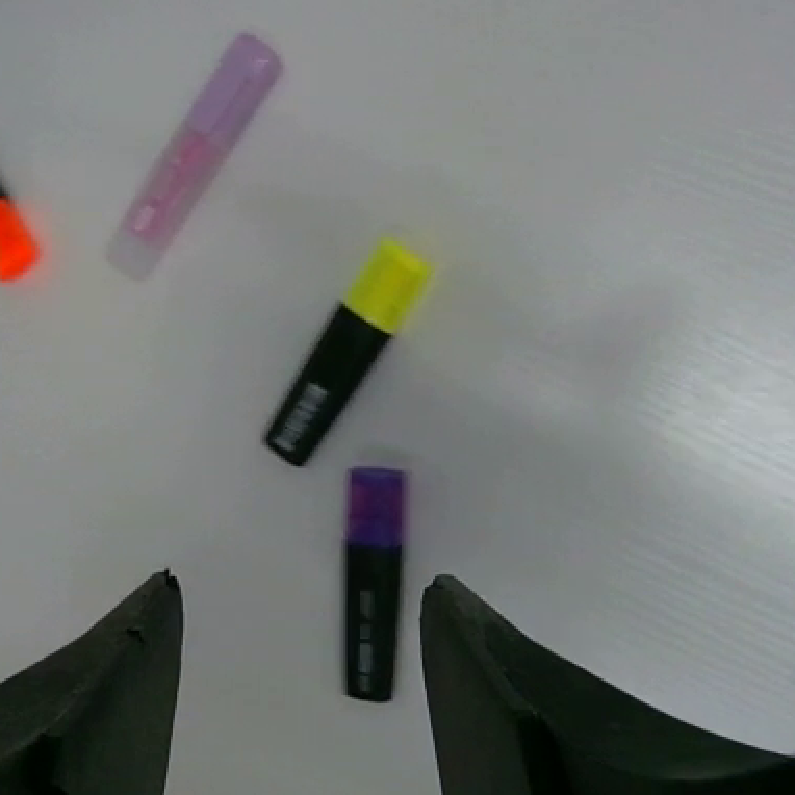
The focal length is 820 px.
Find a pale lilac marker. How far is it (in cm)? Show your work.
Position in the image: (248, 71)
Edge pixels: (120, 270), (265, 44)
Span in the image = sqrt((265 - 120)^2 + (270 - 44)^2) = 269 px
Physical span: about 12.0 cm
Distance = focal length * physical span / span in the image = 820 * 12.0 / 269 = 36.6 cm
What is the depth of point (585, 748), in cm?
7.2
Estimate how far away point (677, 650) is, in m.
0.33
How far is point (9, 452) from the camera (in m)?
0.43
